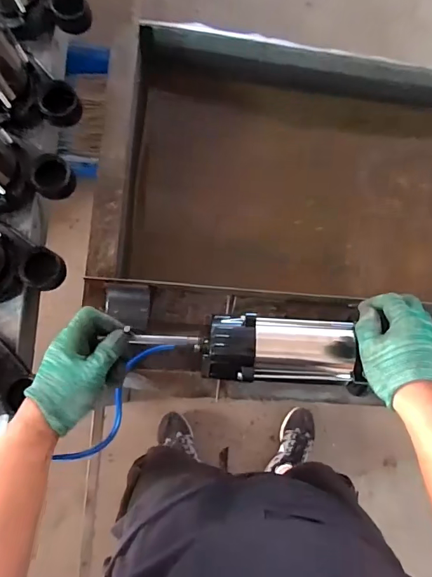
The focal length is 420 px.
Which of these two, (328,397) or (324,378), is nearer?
(324,378)

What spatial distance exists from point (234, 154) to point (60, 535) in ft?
4.253

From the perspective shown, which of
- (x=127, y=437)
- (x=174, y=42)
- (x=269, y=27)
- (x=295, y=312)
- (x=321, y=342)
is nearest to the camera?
(x=321, y=342)

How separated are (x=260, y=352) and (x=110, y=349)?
182mm

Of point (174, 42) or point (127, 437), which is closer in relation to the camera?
point (174, 42)

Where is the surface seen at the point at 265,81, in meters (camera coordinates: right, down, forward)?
(0.097, -0.385, 0.819)

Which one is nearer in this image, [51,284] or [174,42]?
[51,284]

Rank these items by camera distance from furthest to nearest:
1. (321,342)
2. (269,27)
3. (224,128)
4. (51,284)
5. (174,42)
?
(269,27)
(224,128)
(174,42)
(51,284)
(321,342)

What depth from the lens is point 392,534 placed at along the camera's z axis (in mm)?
1280

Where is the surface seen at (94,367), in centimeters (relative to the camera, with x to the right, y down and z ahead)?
(-13.3, 8.9, 47.2)

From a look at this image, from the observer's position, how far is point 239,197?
0.878m

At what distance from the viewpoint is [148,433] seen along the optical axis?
54.94 inches

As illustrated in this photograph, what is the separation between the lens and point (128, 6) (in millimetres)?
1617

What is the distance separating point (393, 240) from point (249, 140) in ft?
1.237

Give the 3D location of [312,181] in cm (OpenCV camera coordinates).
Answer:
(19.9, -21.4, 85.7)

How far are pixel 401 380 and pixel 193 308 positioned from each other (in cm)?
32.7

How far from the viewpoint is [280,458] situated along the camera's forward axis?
1283mm

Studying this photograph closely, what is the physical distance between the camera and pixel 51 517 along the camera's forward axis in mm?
1350

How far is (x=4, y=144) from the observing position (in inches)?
24.05

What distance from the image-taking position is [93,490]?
3.797 ft

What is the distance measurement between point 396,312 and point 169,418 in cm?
102.2

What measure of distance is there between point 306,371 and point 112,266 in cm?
32.7

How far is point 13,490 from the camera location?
0.393m
